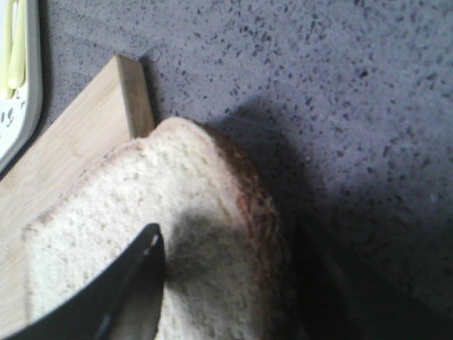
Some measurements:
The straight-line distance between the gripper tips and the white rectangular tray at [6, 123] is 31.1 centimetres.
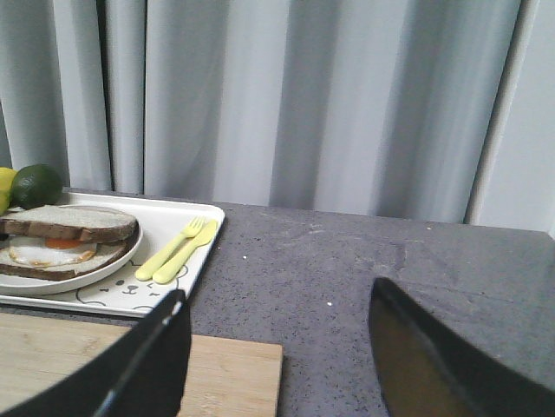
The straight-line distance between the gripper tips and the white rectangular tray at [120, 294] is 41.2 centimetres.
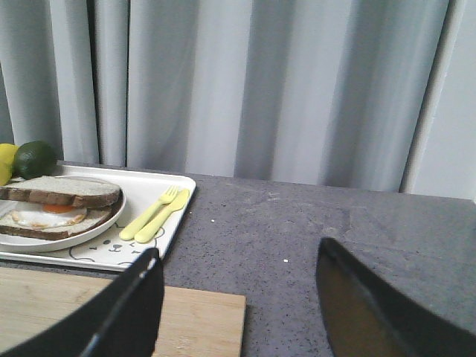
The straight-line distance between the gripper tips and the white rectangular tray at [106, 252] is 41.3 centimetres.
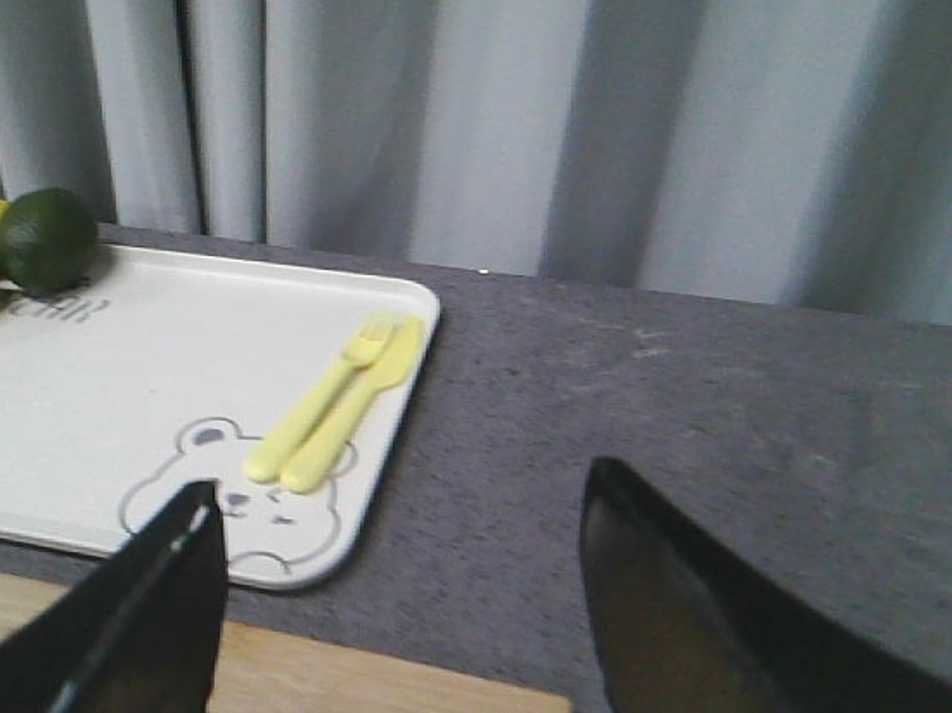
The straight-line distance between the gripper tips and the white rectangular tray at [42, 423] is 43.4 centimetres.
